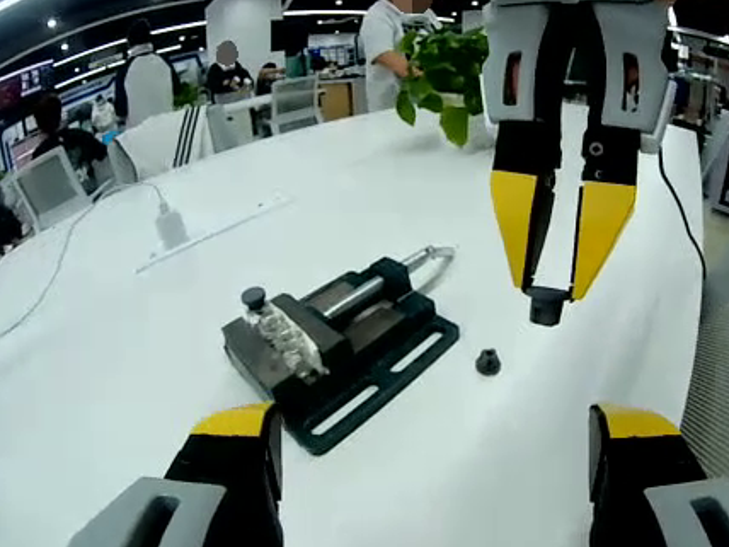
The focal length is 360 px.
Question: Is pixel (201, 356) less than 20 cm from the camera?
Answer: no

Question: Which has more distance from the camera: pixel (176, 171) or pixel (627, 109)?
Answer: pixel (176, 171)

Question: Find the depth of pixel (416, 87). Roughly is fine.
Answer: 71 cm

